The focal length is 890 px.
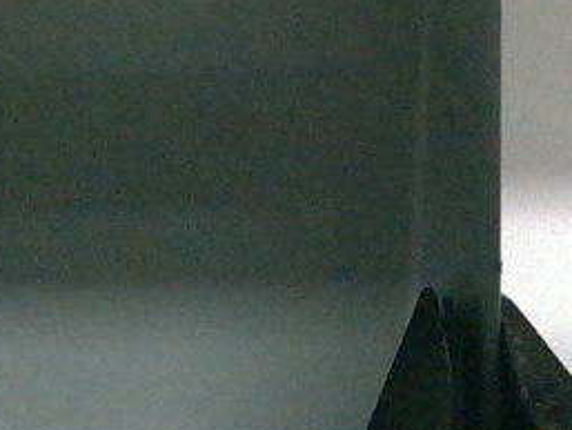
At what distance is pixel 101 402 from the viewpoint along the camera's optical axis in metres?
0.109

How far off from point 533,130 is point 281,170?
89 millimetres

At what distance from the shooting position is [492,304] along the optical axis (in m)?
0.094

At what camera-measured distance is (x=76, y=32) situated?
0.127 meters

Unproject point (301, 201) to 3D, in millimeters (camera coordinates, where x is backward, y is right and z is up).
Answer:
(-115, 2, 2)

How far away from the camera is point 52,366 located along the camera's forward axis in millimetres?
111

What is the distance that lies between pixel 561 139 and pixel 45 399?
122 mm

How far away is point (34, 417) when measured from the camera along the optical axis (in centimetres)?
10.9

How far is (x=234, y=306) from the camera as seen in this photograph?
0.365 feet

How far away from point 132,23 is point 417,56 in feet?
0.134

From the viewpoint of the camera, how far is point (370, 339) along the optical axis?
0.108 m

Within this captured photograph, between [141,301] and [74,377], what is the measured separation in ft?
0.037

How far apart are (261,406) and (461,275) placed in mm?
28

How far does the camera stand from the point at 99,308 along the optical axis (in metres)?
0.112

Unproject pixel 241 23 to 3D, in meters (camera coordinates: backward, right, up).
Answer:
(-0.125, -0.006, 0.027)

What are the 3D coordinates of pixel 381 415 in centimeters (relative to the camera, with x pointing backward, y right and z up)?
(-8.1, 0.9, -1.8)

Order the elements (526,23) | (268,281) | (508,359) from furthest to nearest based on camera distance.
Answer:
(526,23) → (268,281) → (508,359)

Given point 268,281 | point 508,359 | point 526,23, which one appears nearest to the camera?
point 508,359

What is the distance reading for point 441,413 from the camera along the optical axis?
0.263 ft

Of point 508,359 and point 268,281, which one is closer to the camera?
point 508,359

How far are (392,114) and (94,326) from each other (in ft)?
0.151
